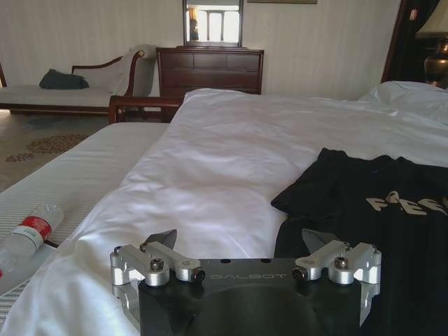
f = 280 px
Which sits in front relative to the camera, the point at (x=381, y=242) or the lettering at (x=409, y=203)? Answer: the point at (x=381, y=242)
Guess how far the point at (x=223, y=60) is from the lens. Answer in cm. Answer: 292.6 centimetres
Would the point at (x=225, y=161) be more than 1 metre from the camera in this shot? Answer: no
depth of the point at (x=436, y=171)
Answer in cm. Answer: 62.5 centimetres
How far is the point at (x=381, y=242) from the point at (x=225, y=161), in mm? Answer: 351 millimetres
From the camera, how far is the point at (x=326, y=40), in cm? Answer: 324.1 centimetres
